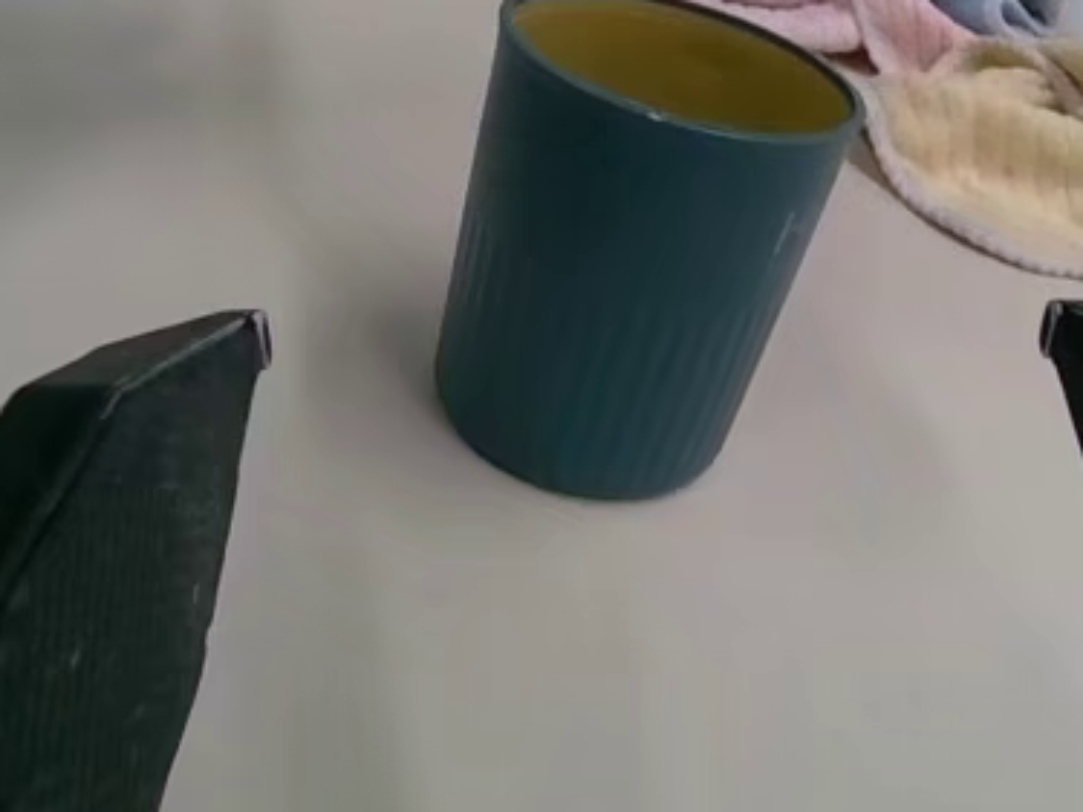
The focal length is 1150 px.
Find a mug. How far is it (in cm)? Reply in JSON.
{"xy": [636, 238], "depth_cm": 22.8}
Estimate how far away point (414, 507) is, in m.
0.24
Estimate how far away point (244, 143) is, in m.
0.36
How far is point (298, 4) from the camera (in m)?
0.47
